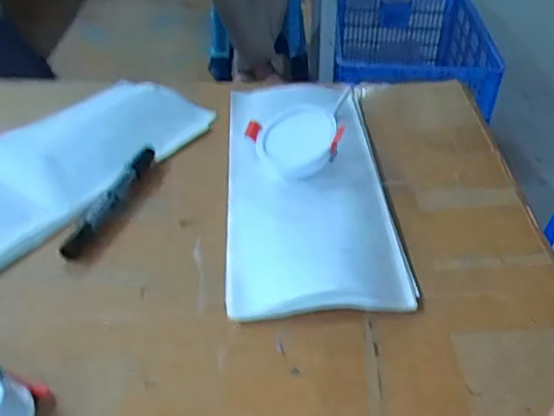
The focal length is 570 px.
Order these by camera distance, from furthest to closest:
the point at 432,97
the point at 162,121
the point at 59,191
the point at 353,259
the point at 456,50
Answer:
the point at 456,50, the point at 432,97, the point at 162,121, the point at 59,191, the point at 353,259

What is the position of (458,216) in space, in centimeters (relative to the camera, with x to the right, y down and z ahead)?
(15.4, 0.7, 47.3)

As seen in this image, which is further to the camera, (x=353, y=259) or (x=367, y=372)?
(x=353, y=259)

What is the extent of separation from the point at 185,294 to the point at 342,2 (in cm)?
186.6

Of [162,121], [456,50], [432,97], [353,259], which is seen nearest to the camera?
[353,259]

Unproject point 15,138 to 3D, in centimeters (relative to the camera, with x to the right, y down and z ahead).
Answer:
(-23.8, -6.4, 55.0)

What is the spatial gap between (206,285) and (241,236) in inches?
2.07

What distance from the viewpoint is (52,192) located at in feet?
1.64

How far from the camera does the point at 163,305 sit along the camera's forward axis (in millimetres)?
404

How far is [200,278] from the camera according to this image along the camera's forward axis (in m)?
0.42

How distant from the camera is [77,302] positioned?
40.8 cm

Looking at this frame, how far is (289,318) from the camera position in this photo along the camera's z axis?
0.39 m

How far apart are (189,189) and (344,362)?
0.701ft

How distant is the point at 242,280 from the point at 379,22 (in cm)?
200.3

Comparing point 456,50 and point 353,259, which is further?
point 456,50

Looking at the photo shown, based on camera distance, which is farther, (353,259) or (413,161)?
(413,161)

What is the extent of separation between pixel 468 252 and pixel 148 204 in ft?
0.86

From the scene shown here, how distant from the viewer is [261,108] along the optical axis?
560mm

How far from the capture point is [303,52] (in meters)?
2.62

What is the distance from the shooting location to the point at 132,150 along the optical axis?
527 millimetres

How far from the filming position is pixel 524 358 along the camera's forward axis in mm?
363

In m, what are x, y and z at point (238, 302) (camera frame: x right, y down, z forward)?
(-0.026, 0.065, 0.400)

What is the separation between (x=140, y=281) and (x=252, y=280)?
8.2cm
